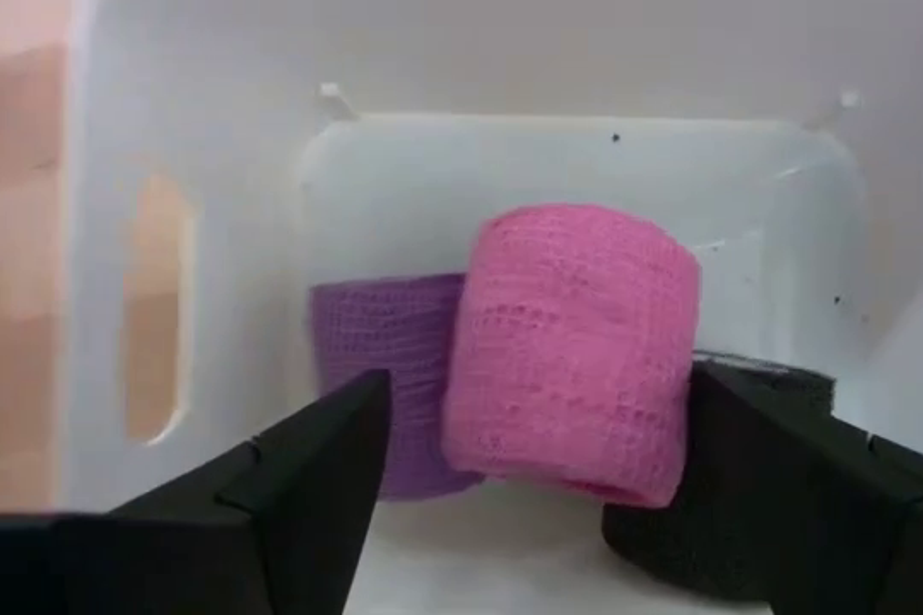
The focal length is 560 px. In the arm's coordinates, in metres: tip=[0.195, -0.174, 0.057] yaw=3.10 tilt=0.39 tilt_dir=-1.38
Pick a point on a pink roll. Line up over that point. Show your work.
Pink roll: pixel (570, 356)
Going straight down, the gripper lands at: (558, 400)
Error right in the picture: about 0.003 m
Error up in the picture: about 0.009 m
Picture right, in the arm's axes = (cos(yaw), sin(yaw)) = (cos(3.10), sin(3.10)) = (-0.999, 0.042)
Picture up, in the arm's axes = (-sin(yaw), cos(yaw)) = (-0.042, -0.999)
Move = error right * picture right + error up * picture up = 0.003 * (-0.999, 0.042) + 0.009 * (-0.042, -0.999) = (-0.003, -0.009) m
Target = tip + move = (0.195, -0.174) + (-0.003, -0.009) = (0.192, -0.183) m
Length of the move = sqrt((-0.003)^2 + (-0.009)^2) = 0.009 m
Lined up before the move (within 0.02 m)? 0.009 < 0.02, so yes
